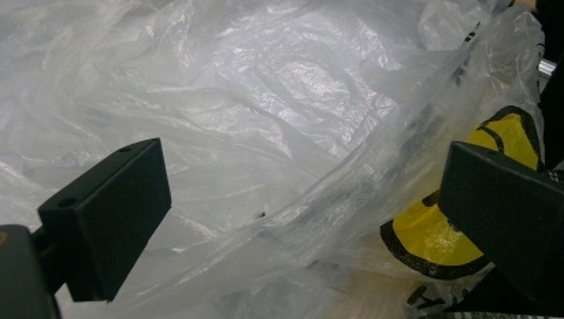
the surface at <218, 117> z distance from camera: 18.0 cm
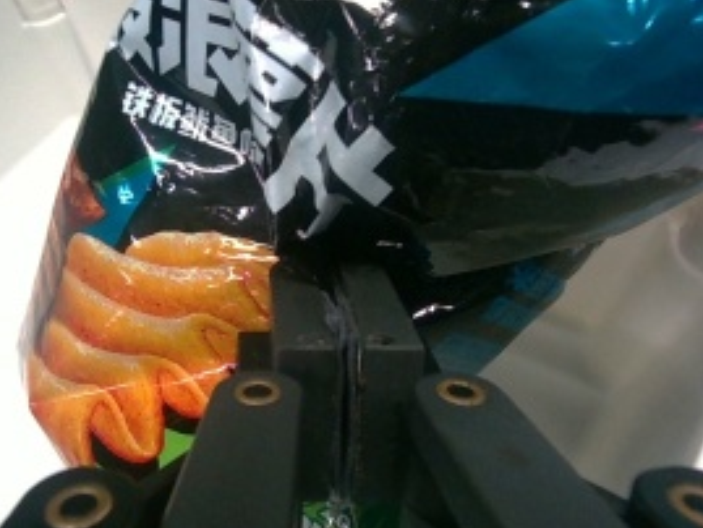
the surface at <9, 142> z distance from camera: 26.1 cm
